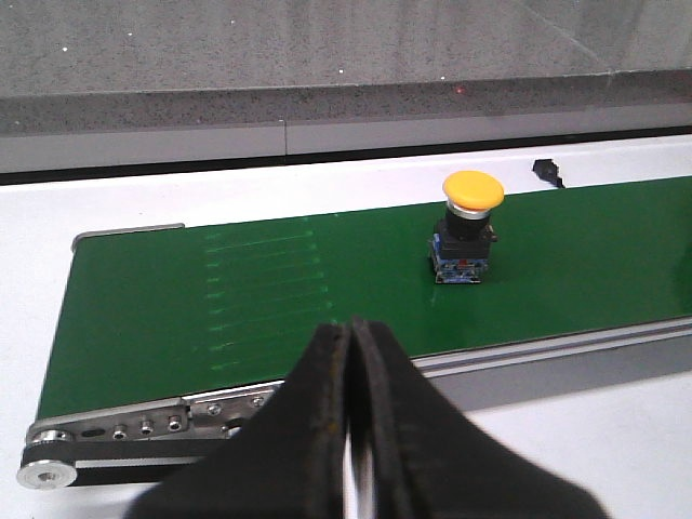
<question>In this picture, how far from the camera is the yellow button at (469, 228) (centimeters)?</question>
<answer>34.0cm</answer>
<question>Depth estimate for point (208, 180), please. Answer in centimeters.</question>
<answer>57.2cm</answer>
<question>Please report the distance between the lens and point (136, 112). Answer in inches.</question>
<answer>20.8in</answer>
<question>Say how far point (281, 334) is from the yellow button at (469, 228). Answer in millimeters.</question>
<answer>137mm</answer>
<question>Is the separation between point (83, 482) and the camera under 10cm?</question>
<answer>Nope</answer>
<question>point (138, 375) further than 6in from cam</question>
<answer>Yep</answer>
